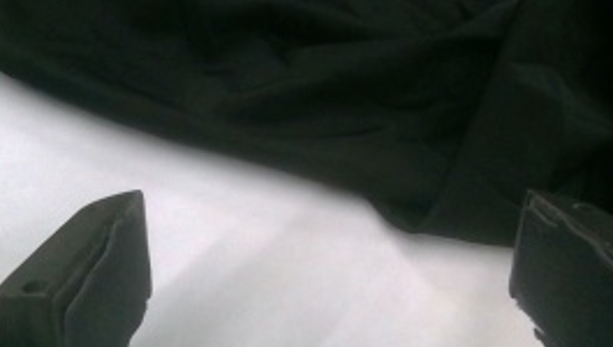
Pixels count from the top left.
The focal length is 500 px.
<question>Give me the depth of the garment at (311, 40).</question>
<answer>0.173 m</answer>
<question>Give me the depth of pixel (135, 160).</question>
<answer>0.143 m</answer>
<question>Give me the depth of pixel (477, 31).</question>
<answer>0.166 m</answer>
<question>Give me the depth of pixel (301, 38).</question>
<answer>0.173 m</answer>
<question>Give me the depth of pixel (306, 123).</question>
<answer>0.160 m</answer>
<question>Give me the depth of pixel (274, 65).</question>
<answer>0.168 m</answer>
